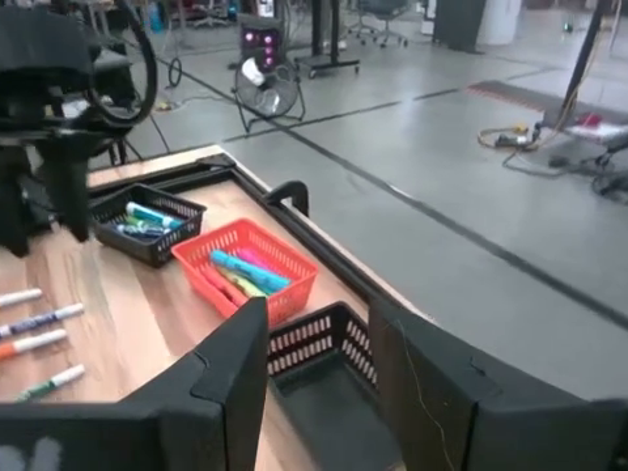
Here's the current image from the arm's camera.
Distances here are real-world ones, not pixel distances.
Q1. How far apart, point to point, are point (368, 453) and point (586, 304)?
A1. about 1.77 meters

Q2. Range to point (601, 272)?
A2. about 1.96 meters

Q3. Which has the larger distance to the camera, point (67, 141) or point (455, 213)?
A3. point (455, 213)

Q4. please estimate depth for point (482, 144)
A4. about 3.21 meters

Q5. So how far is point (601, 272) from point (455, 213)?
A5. about 0.70 meters

